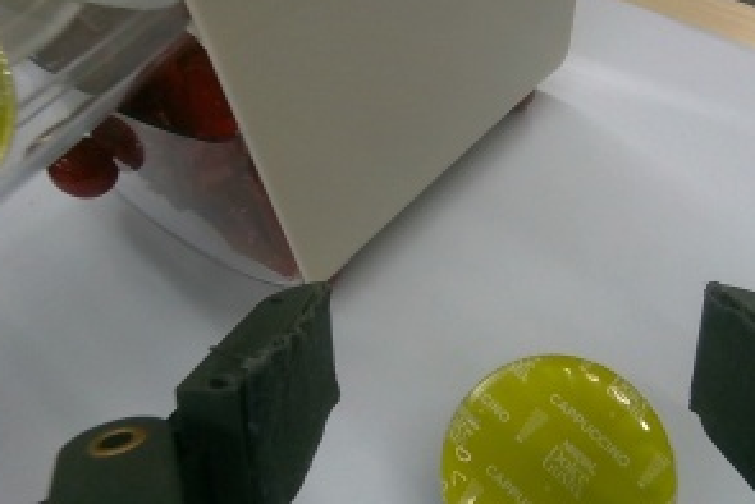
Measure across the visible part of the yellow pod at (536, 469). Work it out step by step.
Physical span ≈ 5.3 cm
Endpoints: (441, 469), (674, 469)
Span in pixels = 674 - 441 = 233 px
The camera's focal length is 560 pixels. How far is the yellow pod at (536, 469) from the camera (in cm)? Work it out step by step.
Distance = focal length * physical span / span in pixels = 560 * 5.3 / 233 = 12.7 cm
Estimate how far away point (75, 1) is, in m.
0.100
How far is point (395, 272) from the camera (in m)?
0.202
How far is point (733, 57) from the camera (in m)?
0.274
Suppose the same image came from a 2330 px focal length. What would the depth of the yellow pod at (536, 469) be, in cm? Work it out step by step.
Distance = focal length * physical span / span in pixels = 2330 * 5.3 / 233 = 53.0 cm
